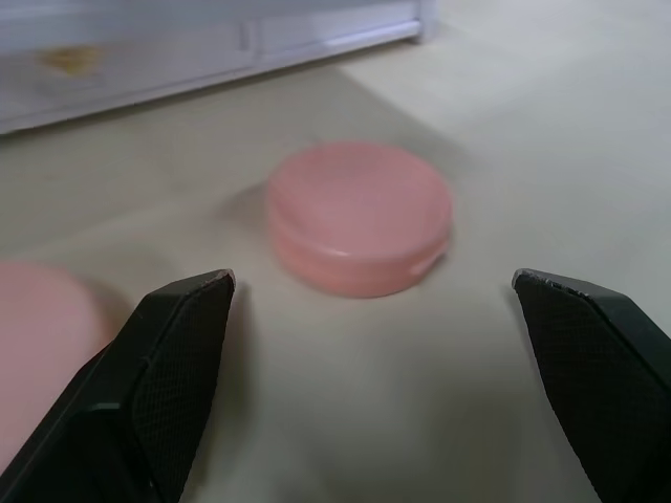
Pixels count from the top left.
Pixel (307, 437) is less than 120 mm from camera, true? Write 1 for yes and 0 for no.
1
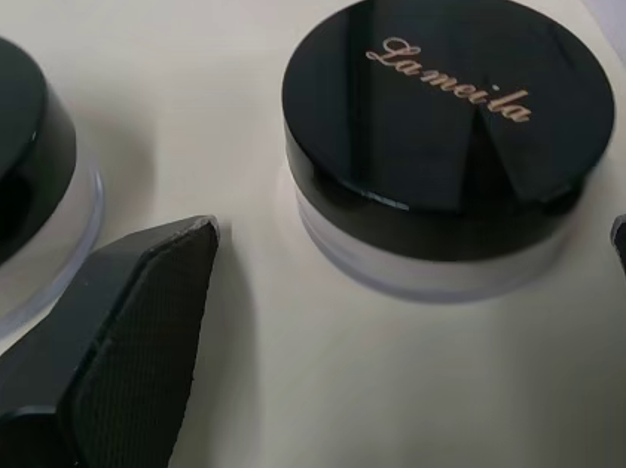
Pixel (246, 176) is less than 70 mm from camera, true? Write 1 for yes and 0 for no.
0
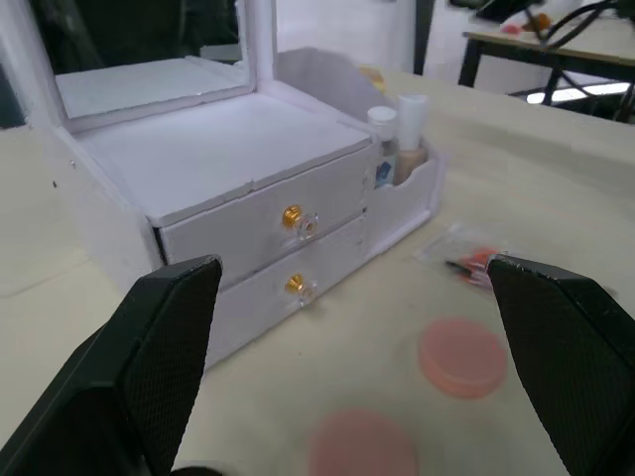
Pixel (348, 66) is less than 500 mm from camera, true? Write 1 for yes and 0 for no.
1
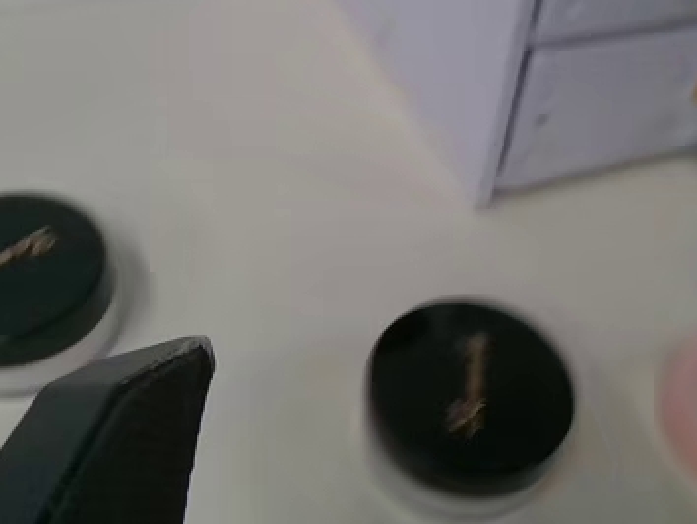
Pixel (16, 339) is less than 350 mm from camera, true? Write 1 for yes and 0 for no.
1
